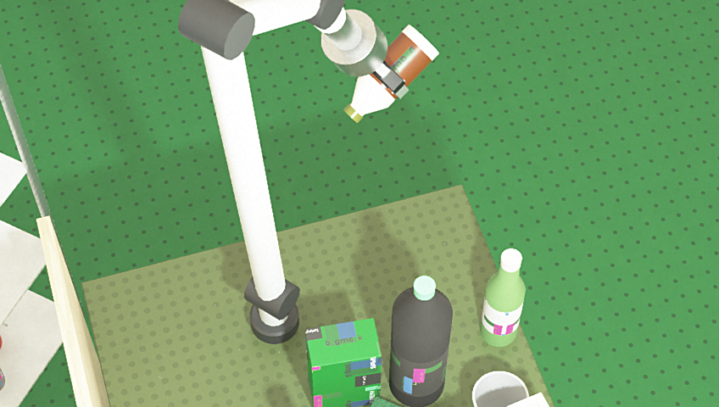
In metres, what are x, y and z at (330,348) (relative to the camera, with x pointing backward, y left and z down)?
(-2.084, 0.043, 0.215)

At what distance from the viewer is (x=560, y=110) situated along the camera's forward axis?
3.39 meters

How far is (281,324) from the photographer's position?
88.70 inches

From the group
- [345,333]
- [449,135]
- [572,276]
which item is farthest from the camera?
[449,135]

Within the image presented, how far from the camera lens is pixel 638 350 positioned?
3.04 metres

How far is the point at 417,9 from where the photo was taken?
3.56 meters

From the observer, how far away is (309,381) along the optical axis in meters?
2.23

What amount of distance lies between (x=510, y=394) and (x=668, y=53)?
5.160 ft

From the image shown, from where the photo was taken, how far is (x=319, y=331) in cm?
210.0

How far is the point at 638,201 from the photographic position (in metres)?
3.25

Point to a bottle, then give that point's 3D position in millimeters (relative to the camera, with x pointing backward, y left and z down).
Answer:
(420,343), at (-2030, -87, 202)

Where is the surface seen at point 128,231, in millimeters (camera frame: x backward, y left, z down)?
(-3204, 524, 64)

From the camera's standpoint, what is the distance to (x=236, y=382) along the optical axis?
2236 millimetres

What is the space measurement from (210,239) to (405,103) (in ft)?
1.93

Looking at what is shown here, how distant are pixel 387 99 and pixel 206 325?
479mm

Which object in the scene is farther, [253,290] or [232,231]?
[232,231]

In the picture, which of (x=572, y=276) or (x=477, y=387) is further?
(x=572, y=276)

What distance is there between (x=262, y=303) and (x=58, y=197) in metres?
1.21
